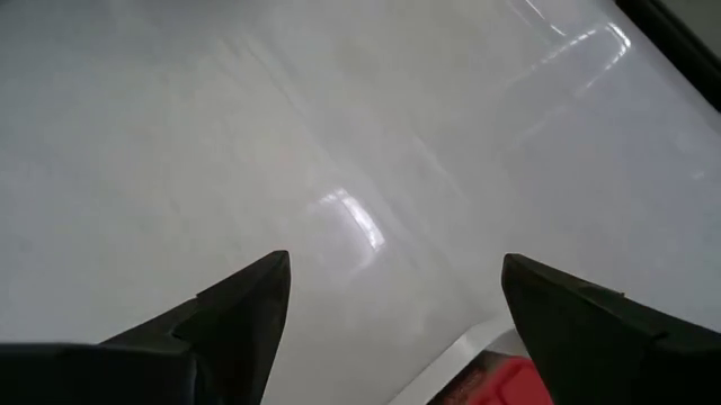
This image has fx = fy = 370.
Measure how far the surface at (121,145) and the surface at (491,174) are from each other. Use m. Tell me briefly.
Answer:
The straight-line distance between the surface at (121,145) and the surface at (491,174) is 0.291 meters.
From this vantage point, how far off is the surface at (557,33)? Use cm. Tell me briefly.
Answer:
The surface at (557,33) sits 36.6 centimeters from the camera.
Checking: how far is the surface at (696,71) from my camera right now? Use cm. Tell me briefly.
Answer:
In camera coordinates, the surface at (696,71) has a depth of 36.3 centimeters.
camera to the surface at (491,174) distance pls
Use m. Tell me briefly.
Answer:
The range from the camera to the surface at (491,174) is 0.306 meters.
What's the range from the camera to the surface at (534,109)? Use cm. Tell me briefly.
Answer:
Relative to the camera, the surface at (534,109) sits at a depth of 33.3 centimeters.
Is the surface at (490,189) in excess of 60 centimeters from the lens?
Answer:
no
